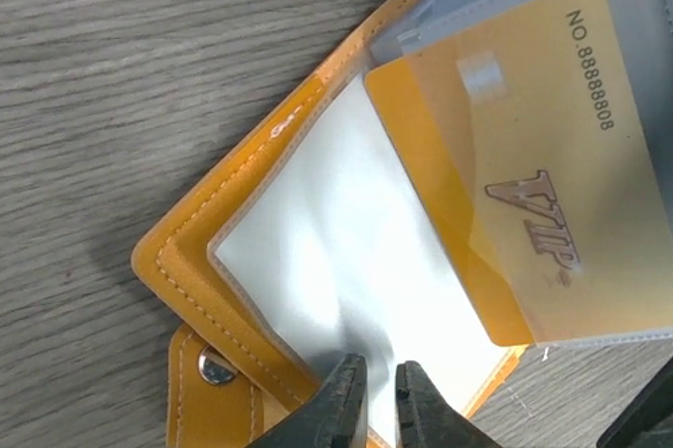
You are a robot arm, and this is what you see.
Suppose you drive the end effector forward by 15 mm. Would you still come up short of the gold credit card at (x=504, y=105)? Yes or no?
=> Yes.
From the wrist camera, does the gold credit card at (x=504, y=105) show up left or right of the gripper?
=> right
